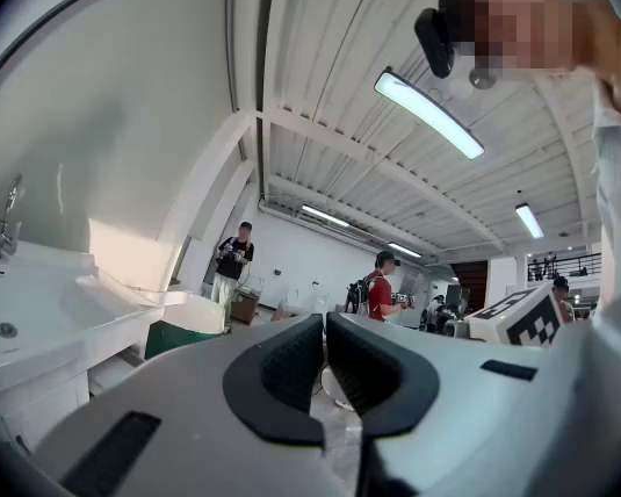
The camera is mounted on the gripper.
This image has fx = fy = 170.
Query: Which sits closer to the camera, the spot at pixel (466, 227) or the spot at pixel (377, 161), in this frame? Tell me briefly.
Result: Closer: the spot at pixel (377, 161)
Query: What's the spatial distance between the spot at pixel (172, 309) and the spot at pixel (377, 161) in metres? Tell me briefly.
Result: Best guess: 2.52 meters.
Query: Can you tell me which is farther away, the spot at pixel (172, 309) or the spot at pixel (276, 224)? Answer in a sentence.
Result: The spot at pixel (276, 224), it's more distant.
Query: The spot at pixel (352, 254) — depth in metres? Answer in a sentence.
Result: It's 4.46 meters away.
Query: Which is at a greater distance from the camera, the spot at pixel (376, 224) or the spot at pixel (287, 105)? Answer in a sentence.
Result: That would be the spot at pixel (376, 224).
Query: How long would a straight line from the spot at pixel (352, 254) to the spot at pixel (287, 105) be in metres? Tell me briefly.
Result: ~3.64 meters
